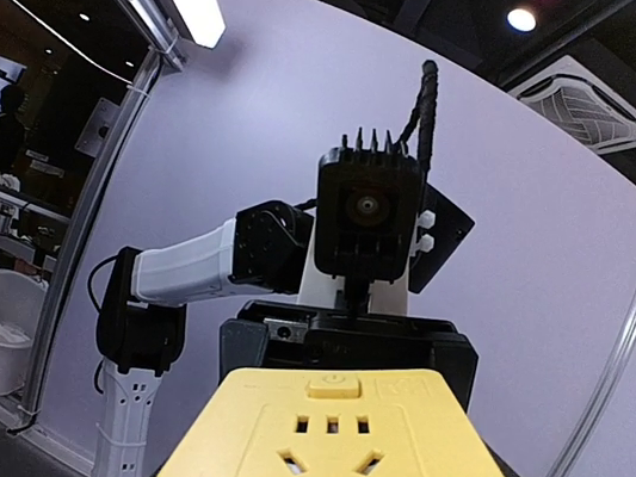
What is the Euclidean distance from the gripper fingertips to the yellow cube socket located at 301,450? About 3.5 centimeters
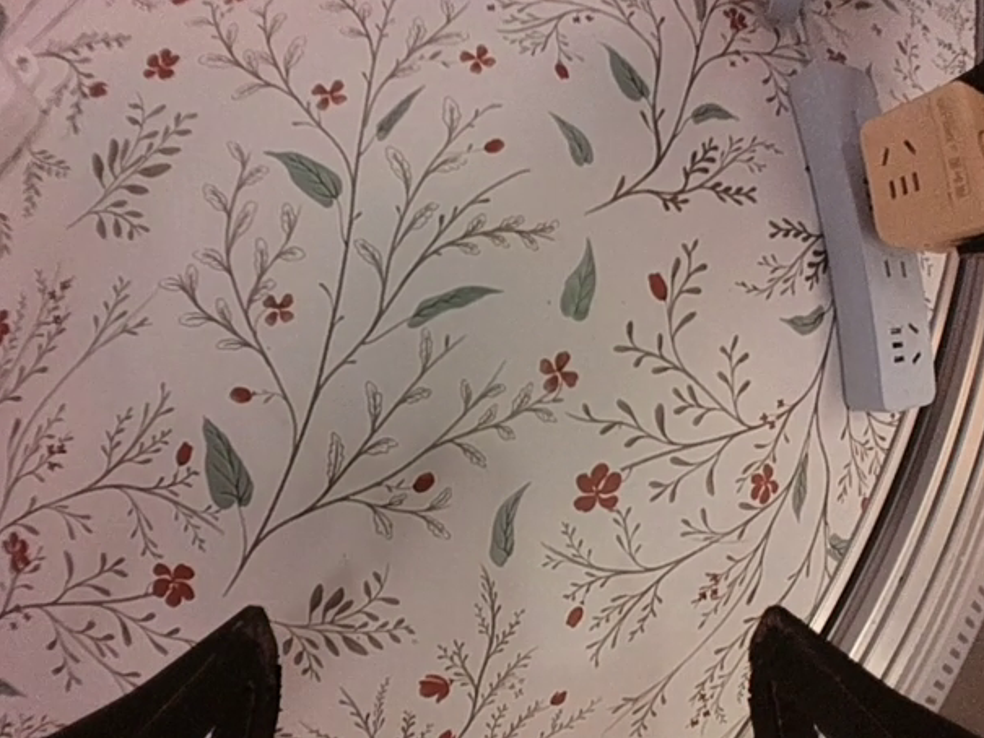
What is the Euclidean distance from the gripper fingertips to the beige cube plug adapter? About 21.1 centimeters
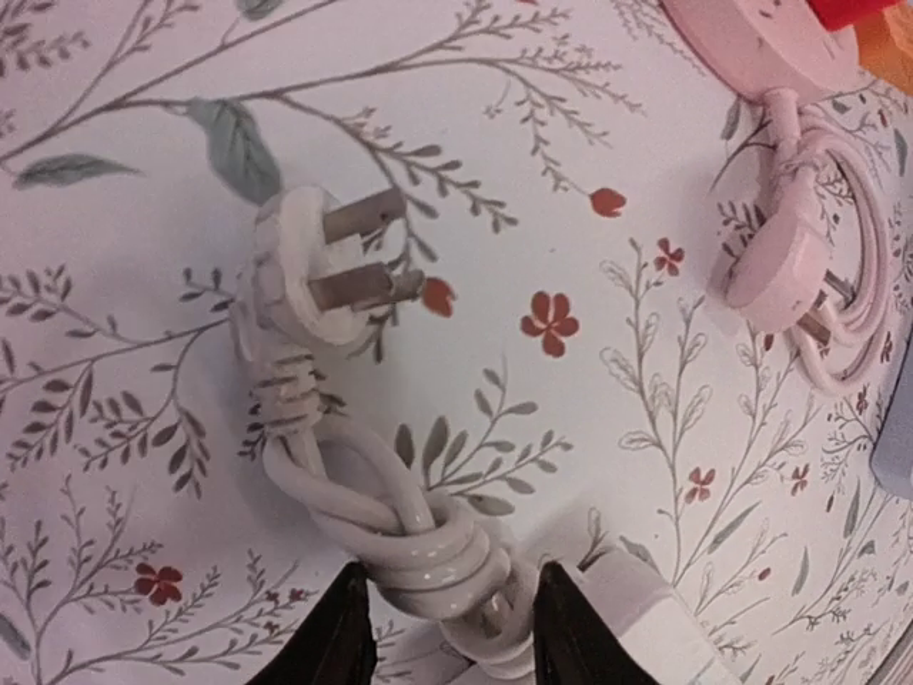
What is the Euclidean distance from the gripper fingertips to the floral cloth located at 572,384? About 6.3 centimeters
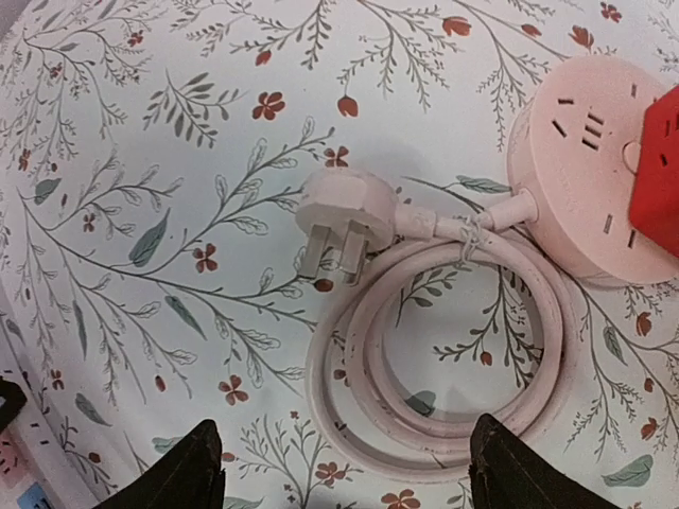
What is the Euclidean distance from the gripper fingertips to the red plug cube? About 12.6 centimeters
